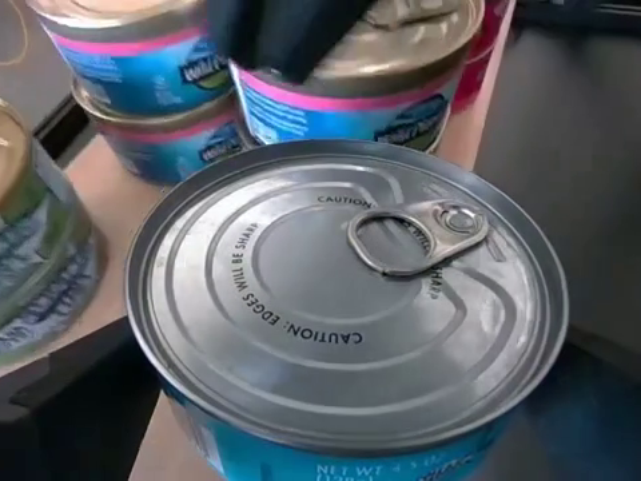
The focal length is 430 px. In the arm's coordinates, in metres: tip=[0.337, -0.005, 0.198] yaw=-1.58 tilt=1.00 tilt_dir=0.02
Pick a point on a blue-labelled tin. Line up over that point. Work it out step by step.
Blue-labelled tin: pixel (166, 146)
Spot straight below the gripper: (336, 320)
Gap right in the picture ≈ -0.071 m
Gap up in the picture ≈ 0.105 m
Picture right, in the arm's axes = (cos(yaw), sin(yaw)) = (cos(-1.58), sin(-1.58)) = (-0.009, -1.000)
Picture up, in the arm's axes = (-sin(yaw), cos(yaw)) = (1.000, -0.009)
Move = gap right × picture right + gap up × picture up = -0.071 × (-0.009, -1.000) + 0.105 × (1.000, -0.009) = (0.106, 0.070) m
New position = tip + move = (0.337, -0.005) + (0.106, 0.070) = (0.443, 0.065) m
Distance to move = √(0.106² + 0.070²) = 0.127 m
Lined up before moving (within 0.02 m)? 0.127 ≥ 0.02, so no
